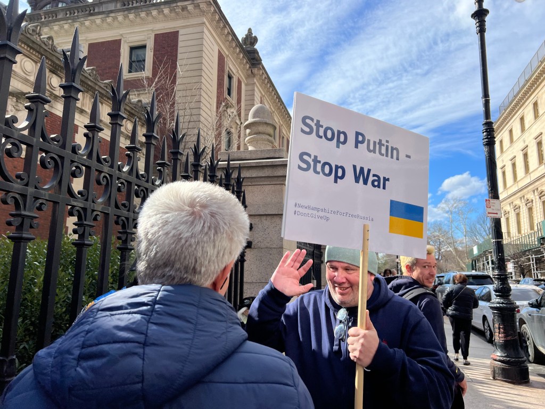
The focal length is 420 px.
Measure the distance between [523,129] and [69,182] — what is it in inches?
2014

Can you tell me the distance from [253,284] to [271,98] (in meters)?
31.1

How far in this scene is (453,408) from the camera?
10.5ft

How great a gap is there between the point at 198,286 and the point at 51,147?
1591 millimetres

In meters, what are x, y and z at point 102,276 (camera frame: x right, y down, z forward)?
(-1.12, 0.47, 2.72)

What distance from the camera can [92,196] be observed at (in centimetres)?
263

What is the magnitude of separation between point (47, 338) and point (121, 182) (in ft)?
3.74

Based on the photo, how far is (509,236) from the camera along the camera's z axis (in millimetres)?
49281

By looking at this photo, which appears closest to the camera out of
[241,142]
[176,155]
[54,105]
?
[176,155]

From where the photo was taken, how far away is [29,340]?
3625 millimetres

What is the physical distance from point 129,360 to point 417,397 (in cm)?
161

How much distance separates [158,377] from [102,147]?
15.3 meters

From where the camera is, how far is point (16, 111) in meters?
11.0

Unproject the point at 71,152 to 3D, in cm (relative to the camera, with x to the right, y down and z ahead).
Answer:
(-119, -31, 246)

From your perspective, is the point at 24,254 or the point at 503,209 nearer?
the point at 24,254

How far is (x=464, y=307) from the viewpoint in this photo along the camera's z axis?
8.77 meters

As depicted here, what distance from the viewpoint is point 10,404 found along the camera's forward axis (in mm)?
1101

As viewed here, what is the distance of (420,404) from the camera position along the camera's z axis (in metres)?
2.08

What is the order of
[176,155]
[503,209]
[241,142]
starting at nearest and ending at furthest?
[176,155] → [241,142] → [503,209]

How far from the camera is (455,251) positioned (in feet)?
204

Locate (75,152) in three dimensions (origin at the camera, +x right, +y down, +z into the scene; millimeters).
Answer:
(-1197, -319, 2529)

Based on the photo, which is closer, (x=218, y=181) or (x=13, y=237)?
(x=13, y=237)

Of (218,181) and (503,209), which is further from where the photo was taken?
(503,209)
